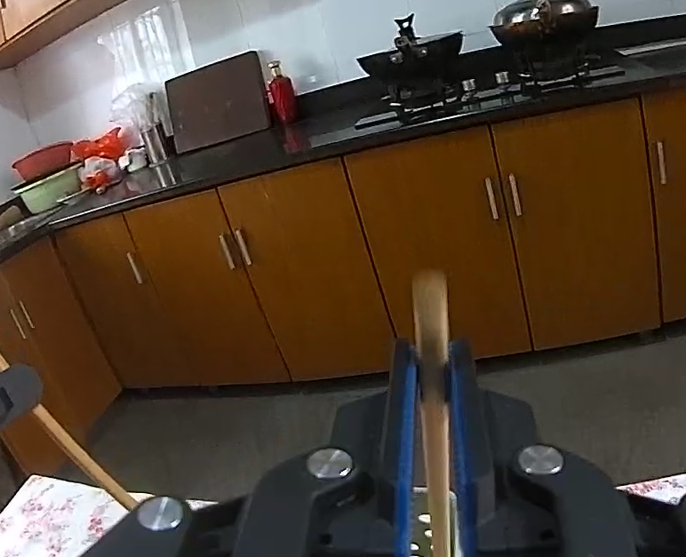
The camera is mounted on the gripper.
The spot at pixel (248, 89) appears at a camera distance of 1.8 meters.
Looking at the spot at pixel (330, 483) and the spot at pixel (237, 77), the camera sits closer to the spot at pixel (330, 483).
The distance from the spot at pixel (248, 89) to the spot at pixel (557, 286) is 1.2 meters.
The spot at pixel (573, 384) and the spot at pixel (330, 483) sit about 1.4 meters from each other.
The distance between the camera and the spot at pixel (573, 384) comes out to 1.4 meters.
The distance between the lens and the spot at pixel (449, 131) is 1.2 meters.
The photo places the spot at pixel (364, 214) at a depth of 1.4 meters.
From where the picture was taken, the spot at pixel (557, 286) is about 1.3 meters away.
